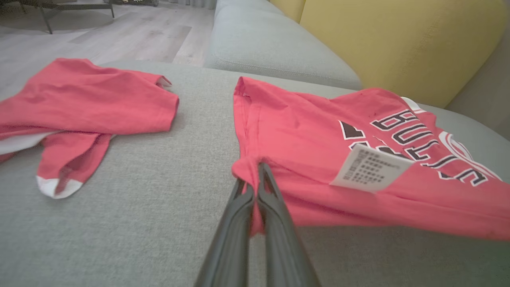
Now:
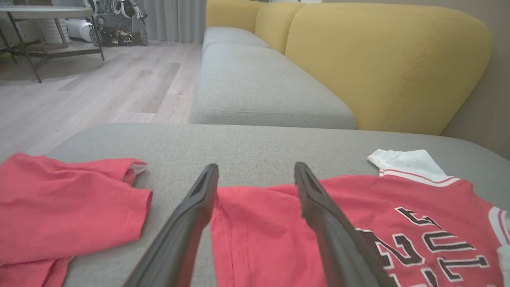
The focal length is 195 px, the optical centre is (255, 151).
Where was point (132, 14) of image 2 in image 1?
out of view
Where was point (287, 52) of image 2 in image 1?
[302, 22]
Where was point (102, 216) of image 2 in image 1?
[139, 108]
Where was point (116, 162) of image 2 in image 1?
[147, 73]
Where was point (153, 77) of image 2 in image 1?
[164, 38]
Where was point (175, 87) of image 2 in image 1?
[185, 50]
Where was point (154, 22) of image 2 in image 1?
out of view
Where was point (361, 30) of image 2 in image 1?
out of view
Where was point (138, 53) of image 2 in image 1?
[148, 13]
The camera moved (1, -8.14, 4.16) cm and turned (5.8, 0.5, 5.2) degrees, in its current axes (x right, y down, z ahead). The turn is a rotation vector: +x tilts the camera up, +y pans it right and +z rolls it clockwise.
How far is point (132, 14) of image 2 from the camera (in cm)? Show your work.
In image 1: out of view, so can't triangulate
Depth ≈ 251.0 cm
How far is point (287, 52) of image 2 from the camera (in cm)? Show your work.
In image 1: (302, 22)
Lens distortion: small
Corrected for the turn = (302, 22) rotated by (-5.8, -0.5, -5.2) degrees = (287, 46)
Shift in y = 46 - 52 = -6 px, too small to triangulate
Depth ≈ 142.2 cm
